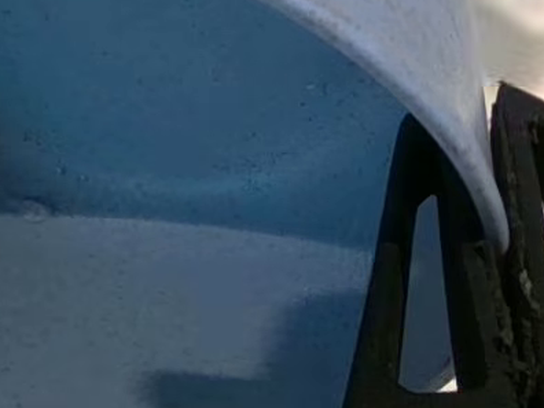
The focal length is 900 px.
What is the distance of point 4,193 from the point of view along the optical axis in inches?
7.39

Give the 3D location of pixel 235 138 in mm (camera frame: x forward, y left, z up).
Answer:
(186, 7, 14)

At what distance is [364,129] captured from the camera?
173 millimetres

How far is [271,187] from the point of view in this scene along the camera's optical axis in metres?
0.186

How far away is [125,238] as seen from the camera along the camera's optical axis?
19.0cm

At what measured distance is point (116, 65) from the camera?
7.12 inches

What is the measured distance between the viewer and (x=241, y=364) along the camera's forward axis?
0.173m

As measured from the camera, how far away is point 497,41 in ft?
1.320

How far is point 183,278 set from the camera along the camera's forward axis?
0.606 feet

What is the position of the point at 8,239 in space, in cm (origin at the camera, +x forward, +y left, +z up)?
(18.5, 5.0, -0.7)

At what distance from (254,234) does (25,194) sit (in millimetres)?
46

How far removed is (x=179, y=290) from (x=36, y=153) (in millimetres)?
40

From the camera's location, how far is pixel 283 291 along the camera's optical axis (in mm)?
179

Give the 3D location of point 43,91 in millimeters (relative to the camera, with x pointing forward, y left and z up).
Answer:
(184, 44, 22)
